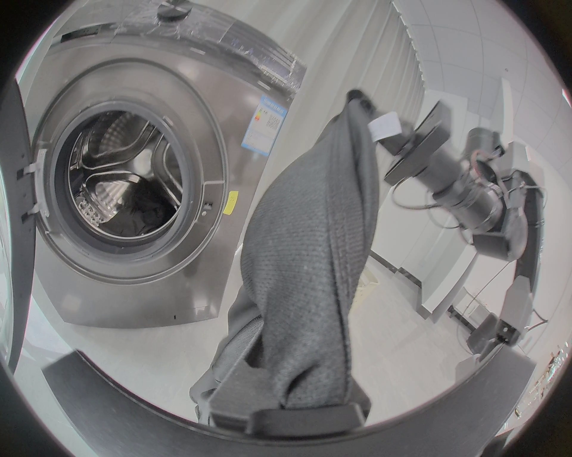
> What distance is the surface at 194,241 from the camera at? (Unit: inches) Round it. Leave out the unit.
13
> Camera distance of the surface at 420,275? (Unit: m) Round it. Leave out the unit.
1.76
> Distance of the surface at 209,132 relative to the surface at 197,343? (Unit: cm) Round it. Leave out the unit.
61
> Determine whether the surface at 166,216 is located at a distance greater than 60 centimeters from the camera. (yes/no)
No.
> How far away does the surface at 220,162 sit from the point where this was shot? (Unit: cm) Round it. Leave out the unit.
27
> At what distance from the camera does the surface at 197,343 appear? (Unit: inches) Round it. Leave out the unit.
16
